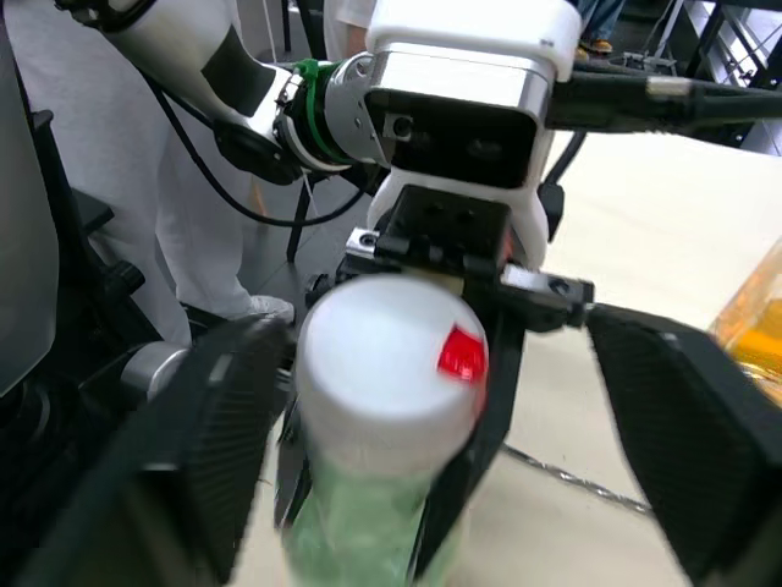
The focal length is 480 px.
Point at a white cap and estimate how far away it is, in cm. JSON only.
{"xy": [384, 415], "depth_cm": 8.6}
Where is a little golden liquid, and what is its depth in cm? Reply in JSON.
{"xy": [748, 327], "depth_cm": 30.1}
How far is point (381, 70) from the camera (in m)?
0.108
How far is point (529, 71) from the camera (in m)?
0.100
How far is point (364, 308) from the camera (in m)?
0.102
